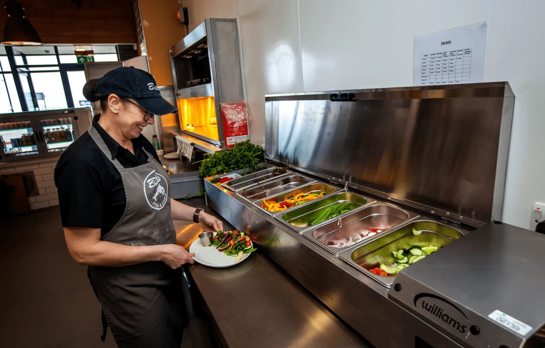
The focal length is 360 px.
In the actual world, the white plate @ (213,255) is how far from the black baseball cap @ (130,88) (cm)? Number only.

55.6

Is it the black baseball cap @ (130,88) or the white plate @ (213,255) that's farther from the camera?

white plate

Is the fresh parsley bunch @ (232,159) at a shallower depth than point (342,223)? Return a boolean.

False

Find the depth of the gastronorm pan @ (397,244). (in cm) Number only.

94.1

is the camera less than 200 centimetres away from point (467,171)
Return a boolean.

True

